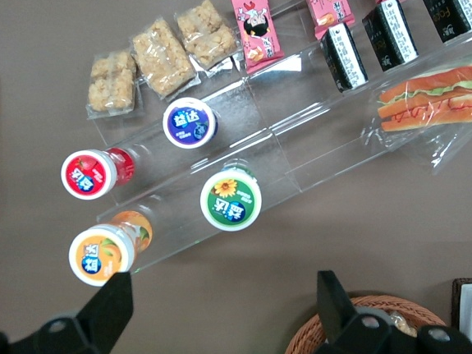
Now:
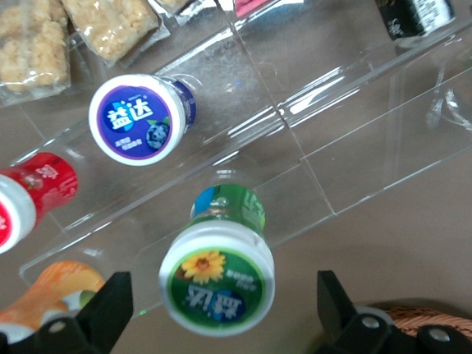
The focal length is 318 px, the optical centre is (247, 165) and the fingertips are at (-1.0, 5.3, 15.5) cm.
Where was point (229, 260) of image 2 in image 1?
[239, 184]
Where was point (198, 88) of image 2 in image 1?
[220, 114]
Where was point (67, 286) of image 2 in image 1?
[133, 221]
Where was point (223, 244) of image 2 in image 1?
[236, 176]
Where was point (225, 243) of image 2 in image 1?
[237, 175]
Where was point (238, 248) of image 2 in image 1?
[244, 179]
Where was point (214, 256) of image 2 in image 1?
[231, 182]
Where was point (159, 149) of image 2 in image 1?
[200, 139]
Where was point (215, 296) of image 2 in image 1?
[230, 205]
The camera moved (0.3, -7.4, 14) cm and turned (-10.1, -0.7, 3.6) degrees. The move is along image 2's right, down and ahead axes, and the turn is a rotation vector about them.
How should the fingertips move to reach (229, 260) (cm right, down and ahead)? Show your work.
Match in image 1: (239, 184)
Lens distortion: small
Without the rotation = (239, 184) rotated by (10.1, 0.7, -3.6) degrees = (242, 128)
Disparity in y = 128 - 260 = -132 px
Pixels from centre = 128 - 165 = -37 px
Depth = (focal length * move down - pixels from centre * move ahead) / disparity = (318 * (-7.4) - (-37) * 14) / (-132) = (-2353.2 - (-518)) / (-132) = -1835.2 / (-132) = 13.9 cm
Right of the camera = (x - centre x) * depth / focal length = (229 - 247) * 13.9 / 318 = -0.8 cm
Down from the camera = (y - centre y) * depth / focal length = (260 - 165) * 13.9 / 318 = 4.2 cm
From the fingertips = (right, down, depth) - fingertips = (-0.8, 4.2, 13.9) - (-1.0, 5.3, 15.5) = (0.2, -1.1, -1.6) cm
Between the fingers? maybe
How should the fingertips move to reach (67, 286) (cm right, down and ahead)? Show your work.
Match in image 1: (133, 221)
Lens distortion: small
Without the rotation = (133, 221) rotated by (10.1, 0.7, -3.6) degrees = (141, 171)
Disparity in y = 171 - 286 = -115 px
Pixels from centre = 171 - 165 = 6 px
Depth = (focal length * move down - pixels from centre * move ahead) / disparity = (318 * (-7.4) - 6 * 14) / (-115) = (-2353.2 - 84) / (-115) = -2437.2 / (-115) = 21.2 cm
Right of the camera ~ -12.2 cm
Down from the camera ~ 8.1 cm
From the fingertips = (right, down, depth) - fingertips = (-12.2, 8.1, 21.2) - (-1.0, 5.3, 15.5) = (-11.2, 2.8, 5.7) cm
Between the fingers? no
